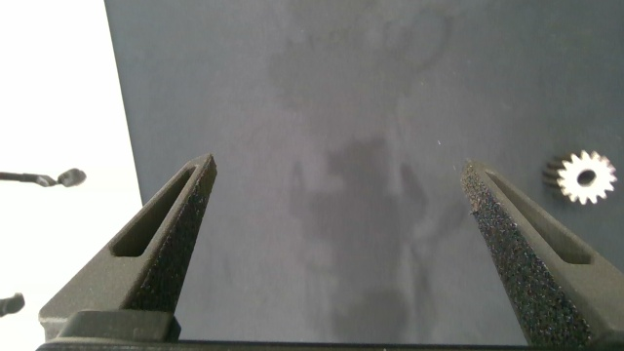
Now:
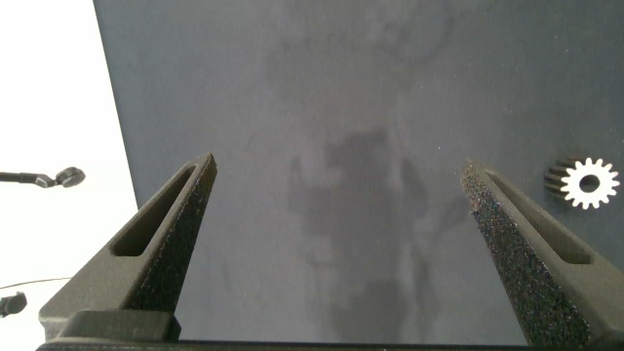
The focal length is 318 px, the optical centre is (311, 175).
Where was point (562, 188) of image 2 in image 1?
[559, 183]
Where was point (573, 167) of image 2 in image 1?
[570, 160]
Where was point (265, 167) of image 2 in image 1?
[268, 161]
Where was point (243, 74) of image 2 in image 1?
[247, 70]
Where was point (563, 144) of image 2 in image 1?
[559, 140]
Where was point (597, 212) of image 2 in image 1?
[594, 206]
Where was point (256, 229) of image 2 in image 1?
[258, 223]
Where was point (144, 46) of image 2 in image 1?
[151, 42]
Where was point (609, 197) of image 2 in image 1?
[607, 192]
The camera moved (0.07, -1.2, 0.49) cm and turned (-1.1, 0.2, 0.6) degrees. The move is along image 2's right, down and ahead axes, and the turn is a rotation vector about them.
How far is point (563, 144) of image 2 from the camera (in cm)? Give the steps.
Match in image 1: (559, 140)
Lens distortion: small
With the camera's turn undone = (559, 140) rotated by (1.1, -0.2, -0.6) degrees = (557, 131)
Parallax in y = 131 - 144 = -13 px
Pixels from centre = 131 - 175 = -44 px
Depth = (focal length × move down - pixels from centre × move ahead) / parallax = (318 × (-1.2) - (-44) × 0.49) / (-13) = (-381.6 - (-21.56)) / (-13) = -360.04 / (-13) = 27.7 cm
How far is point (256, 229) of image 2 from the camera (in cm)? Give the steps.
Match in image 1: (258, 223)
Lens distortion: small
With the camera's turn undone = (258, 223) rotated by (1.1, -0.2, -0.6) degrees = (257, 217)
Parallax in y = 217 - 229 = -12 px
Pixels from centre = 217 - 175 = 42 px
Depth = (focal length × move down - pixels from centre × move ahead) / parallax = (318 × (-1.2) - 42 × 0.49) / (-12) = (-381.6 - 20.58) / (-12) = -402.18 / (-12) = 33.5 cm
